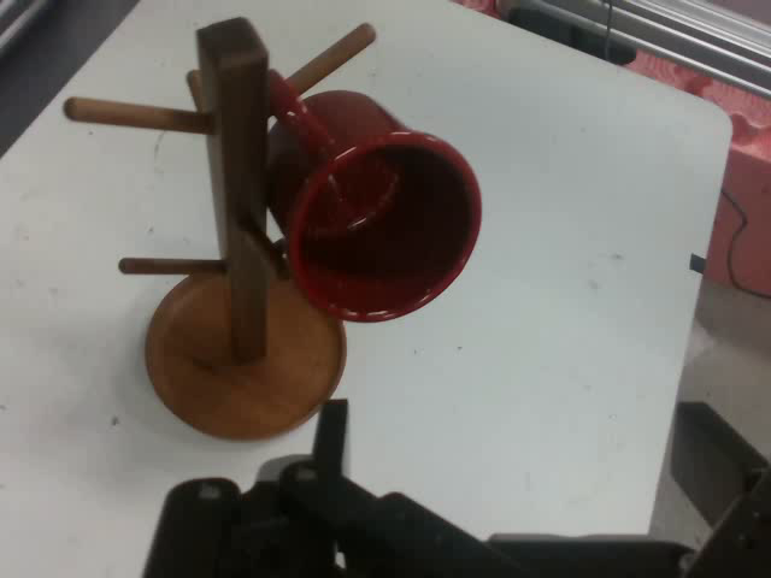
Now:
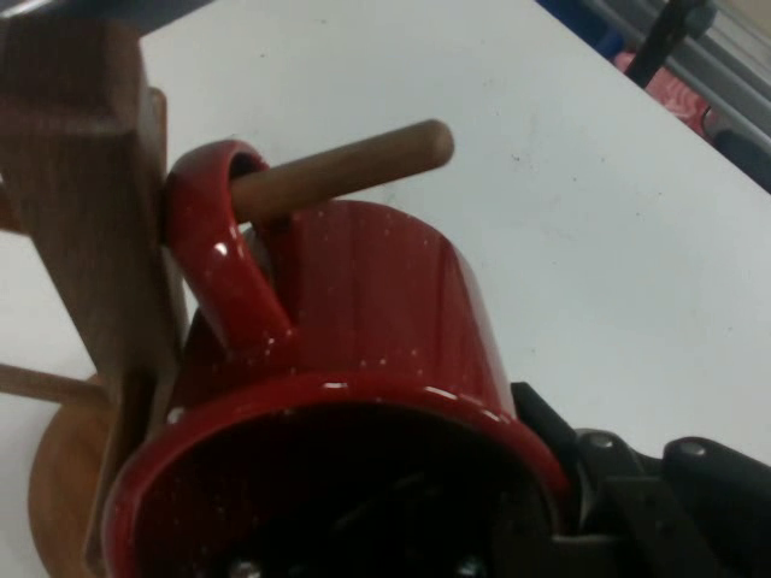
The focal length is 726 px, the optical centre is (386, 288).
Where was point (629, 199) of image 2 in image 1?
[459, 81]
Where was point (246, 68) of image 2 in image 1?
[155, 81]
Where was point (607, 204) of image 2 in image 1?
[446, 89]
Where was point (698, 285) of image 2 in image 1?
[524, 122]
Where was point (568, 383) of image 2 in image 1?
hidden
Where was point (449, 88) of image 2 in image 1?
[306, 47]
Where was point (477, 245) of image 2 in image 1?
hidden
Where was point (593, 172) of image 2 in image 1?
[428, 72]
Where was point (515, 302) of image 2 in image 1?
hidden
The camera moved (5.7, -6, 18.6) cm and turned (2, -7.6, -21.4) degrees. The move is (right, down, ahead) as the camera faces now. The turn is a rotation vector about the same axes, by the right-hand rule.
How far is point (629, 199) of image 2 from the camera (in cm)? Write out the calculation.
Same point in image 1: (459, 81)
Lens distortion: small
With the camera's turn undone = (459, 81) rotated by (-2, 7.6, 21.4) degrees = (623, 162)
Shift in y = 162 − 199 = -37 px
Pixels from centre = 162 − 288 = -126 px
Depth = (focal length × move down − pixels from centre × move ahead) ÷ shift = (726 × (-6) − (-126) × 18.6) ÷ (-37) = (-4356 − (-2343.6)) ÷ (-37) = -2012.4 ÷ (-37) = 54.4 cm
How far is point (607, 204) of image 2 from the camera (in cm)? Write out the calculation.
Same point in image 1: (446, 89)
Lens distortion: small
With the camera's turn undone = (446, 89) rotated by (-2, 7.6, 21.4) degrees = (607, 165)
Shift in y = 165 − 204 = -39 px
Pixels from centre = 165 − 288 = -123 px
Depth = (focal length × move down − pixels from centre × move ahead) ÷ shift = (726 × (-6) − (-123) × 18.6) ÷ (-39) = (-4356 − (-2287.8)) ÷ (-39) = -2068.2 ÷ (-39) = 53.0 cm
